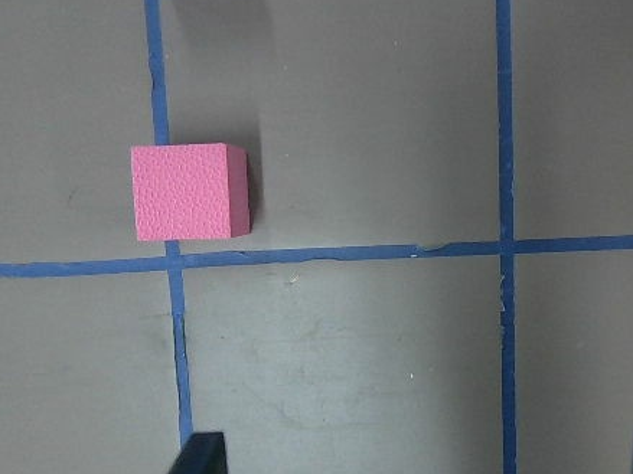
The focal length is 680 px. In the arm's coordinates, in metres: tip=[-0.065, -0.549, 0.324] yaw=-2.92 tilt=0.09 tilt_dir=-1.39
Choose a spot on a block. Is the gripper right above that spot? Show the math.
Block: pixel (188, 186)
Spot straight below the gripper: (406, 278)
Gap right in the picture: about -0.136 m
Gap up in the picture: about 0.065 m
Picture right, in the arm's axes = (cos(yaw), sin(yaw)) = (cos(-2.92), sin(-2.92)) = (-0.976, -0.220)
Picture up, in the arm's axes = (-sin(yaw), cos(yaw)) = (0.220, -0.976)
Move = gap right * picture right + gap up * picture up = -0.136 * (-0.976, -0.220) + 0.065 * (0.220, -0.976) = (0.147, -0.034) m
Target = tip + move = (-0.065, -0.549) + (0.147, -0.034) = (0.082, -0.583) m
Distance to move = sqrt(0.147^2 + (-0.034)^2) = 0.151 m
Lined up (within 0.02 m)? 0.151 >= 0.02, so no
